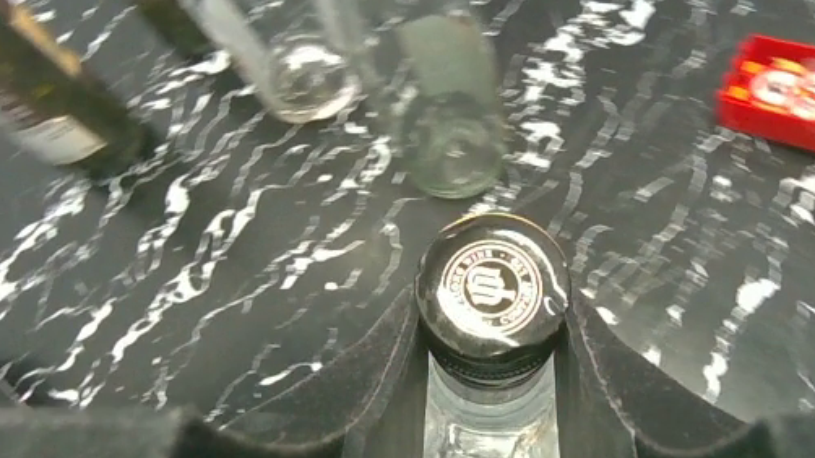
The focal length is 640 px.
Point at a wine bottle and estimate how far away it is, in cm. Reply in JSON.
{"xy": [41, 96], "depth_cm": 43.1}
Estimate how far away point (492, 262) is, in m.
0.12
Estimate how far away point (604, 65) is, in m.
0.51
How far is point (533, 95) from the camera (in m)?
0.50
